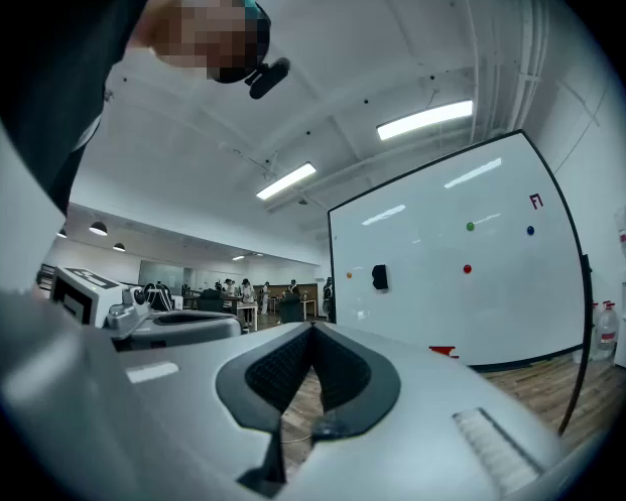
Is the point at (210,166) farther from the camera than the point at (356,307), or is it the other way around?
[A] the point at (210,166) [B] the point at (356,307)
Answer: [A] the point at (210,166)
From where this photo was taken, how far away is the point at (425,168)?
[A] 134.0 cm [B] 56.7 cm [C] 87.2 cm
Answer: [B] 56.7 cm
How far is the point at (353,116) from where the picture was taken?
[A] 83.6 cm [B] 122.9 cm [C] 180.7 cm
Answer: [C] 180.7 cm
